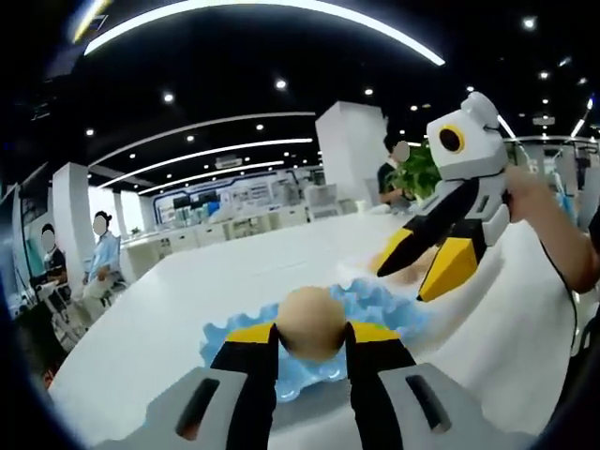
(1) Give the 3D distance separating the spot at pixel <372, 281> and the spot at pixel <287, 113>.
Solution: 168.0 inches.
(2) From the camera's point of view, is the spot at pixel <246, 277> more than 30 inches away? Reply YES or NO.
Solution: NO.
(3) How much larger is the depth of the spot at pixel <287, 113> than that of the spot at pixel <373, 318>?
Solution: 137.6 inches.
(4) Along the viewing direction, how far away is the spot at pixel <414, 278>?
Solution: 9.5 inches.
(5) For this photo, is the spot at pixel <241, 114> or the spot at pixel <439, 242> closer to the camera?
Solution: The spot at pixel <439, 242>.
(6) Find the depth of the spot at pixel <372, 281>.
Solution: 10.7 inches.
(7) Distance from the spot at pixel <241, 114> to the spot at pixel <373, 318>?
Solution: 165.0 inches.
